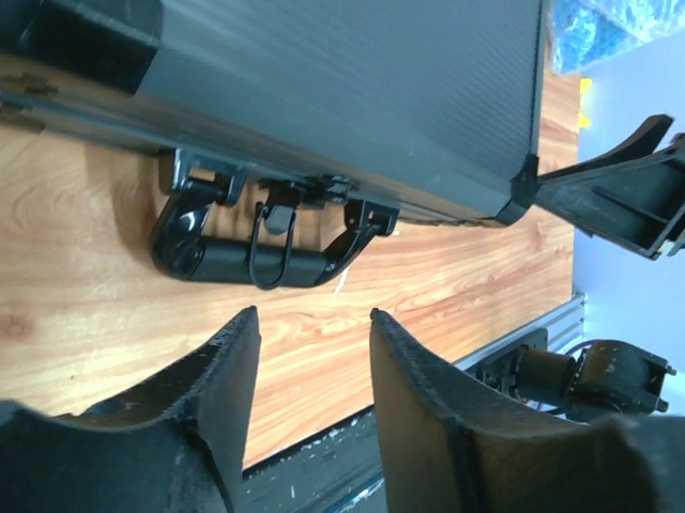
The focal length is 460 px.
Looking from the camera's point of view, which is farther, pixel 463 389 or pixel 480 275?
pixel 480 275

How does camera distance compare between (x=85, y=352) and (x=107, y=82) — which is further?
(x=85, y=352)

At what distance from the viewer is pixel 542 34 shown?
0.33m

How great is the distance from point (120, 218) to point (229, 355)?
5.85 inches

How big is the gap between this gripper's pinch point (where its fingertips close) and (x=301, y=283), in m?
0.14

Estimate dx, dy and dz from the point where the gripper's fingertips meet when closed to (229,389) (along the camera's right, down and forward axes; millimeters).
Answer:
(-12, 7, -62)

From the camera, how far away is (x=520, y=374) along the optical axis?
565mm

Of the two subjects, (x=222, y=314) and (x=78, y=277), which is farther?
(x=222, y=314)

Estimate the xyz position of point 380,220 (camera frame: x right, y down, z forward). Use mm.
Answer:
(23, -22, 285)

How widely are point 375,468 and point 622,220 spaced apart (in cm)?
26.8

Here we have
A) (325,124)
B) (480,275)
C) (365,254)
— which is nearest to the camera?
(325,124)

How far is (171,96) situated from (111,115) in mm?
32

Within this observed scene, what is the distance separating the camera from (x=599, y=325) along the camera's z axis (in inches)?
32.02

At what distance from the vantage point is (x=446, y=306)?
45.8 cm

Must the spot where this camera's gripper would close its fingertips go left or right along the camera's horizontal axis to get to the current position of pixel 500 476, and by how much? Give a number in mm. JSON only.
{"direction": "right", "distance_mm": 27}

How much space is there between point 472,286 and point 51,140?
16.10 inches

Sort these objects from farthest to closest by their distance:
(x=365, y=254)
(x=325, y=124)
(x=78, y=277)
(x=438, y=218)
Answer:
(x=365, y=254), (x=438, y=218), (x=78, y=277), (x=325, y=124)

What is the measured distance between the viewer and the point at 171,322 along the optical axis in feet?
0.78

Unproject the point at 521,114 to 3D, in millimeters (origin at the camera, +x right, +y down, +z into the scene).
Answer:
(118, -94, 312)

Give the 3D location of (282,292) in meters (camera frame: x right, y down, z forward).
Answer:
(-0.039, 0.023, 0.296)

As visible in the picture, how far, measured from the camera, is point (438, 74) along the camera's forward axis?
23.1cm

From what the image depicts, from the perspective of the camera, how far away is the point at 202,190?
0.20 meters

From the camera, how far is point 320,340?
0.33m

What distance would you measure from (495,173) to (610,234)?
101 mm

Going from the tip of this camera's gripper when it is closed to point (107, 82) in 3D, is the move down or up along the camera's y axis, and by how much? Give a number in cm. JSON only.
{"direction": "up", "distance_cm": 6.4}

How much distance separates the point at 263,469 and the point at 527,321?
0.45 m

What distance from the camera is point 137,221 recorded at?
221 millimetres
